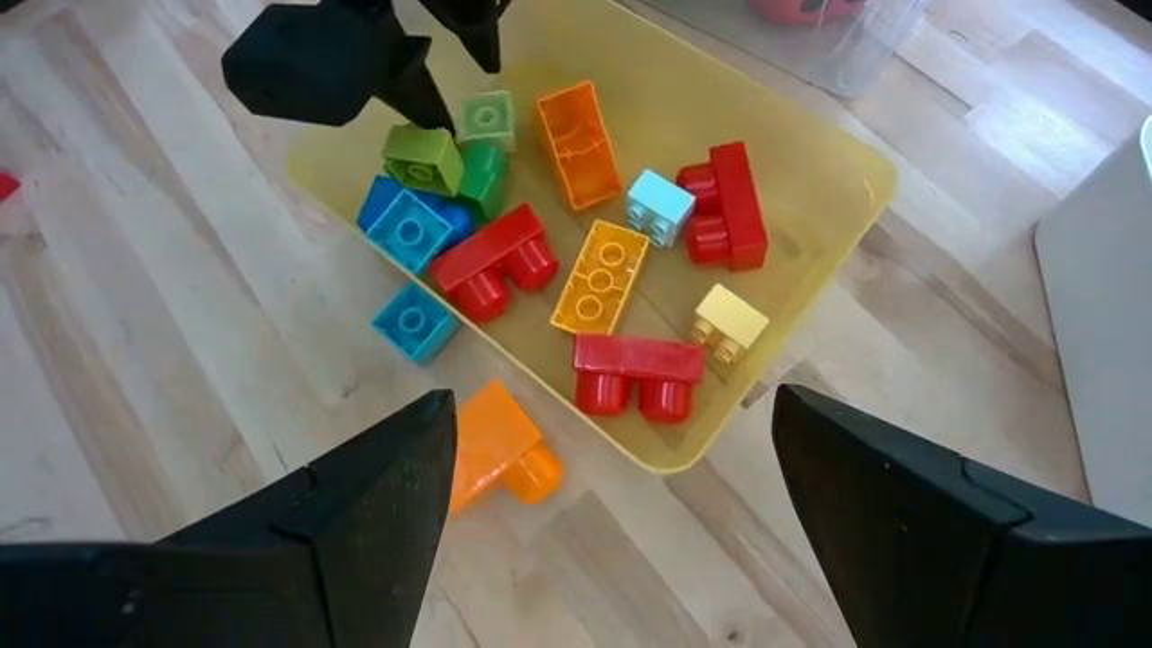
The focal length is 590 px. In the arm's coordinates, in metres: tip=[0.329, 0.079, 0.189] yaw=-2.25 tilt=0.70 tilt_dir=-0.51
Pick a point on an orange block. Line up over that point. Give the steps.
Orange block: at (501, 449)
Spot straight below the gripper: (650, 487)
Error right in the image: about -0.069 m
Error up in the image: about 0.017 m
Image right, in the arm's axes = (cos(yaw), sin(yaw)) = (cos(-2.25), sin(-2.25)) = (-0.628, -0.778)
Image up, in the arm's axes = (-sin(yaw), cos(yaw)) = (0.778, -0.628)
Move = error right * image right + error up * image up = -0.069 * (-0.628, -0.778) + 0.017 * (0.778, -0.628) = (0.057, 0.043) m
Goal = tip + move = (0.329, 0.079) + (0.057, 0.043) = (0.386, 0.122) m
Length of the move = sqrt(0.057^2 + 0.043^2) = 0.071 m
Lined up before the move (within 0.02 m)? 0.071 >= 0.02, so no
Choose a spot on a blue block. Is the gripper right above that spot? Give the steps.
Blue block: at (414, 324)
Spot straight below the gripper: (650, 487)
Error right in the image: about -0.122 m
Error up in the image: about 0.084 m
Image right, in the arm's axes = (cos(yaw), sin(yaw)) = (cos(-2.25), sin(-2.25)) = (-0.628, -0.778)
Image up, in the arm's axes = (-sin(yaw), cos(yaw)) = (0.778, -0.628)
Move = error right * image right + error up * image up = -0.122 * (-0.628, -0.778) + 0.084 * (0.778, -0.628) = (0.142, 0.042) m
Goal = tip + move = (0.329, 0.079) + (0.142, 0.042) = (0.471, 0.121) m
Length of the move = sqrt(0.142^2 + 0.042^2) = 0.148 m
Lined up (within 0.02 m)? 0.148 >= 0.02, so no
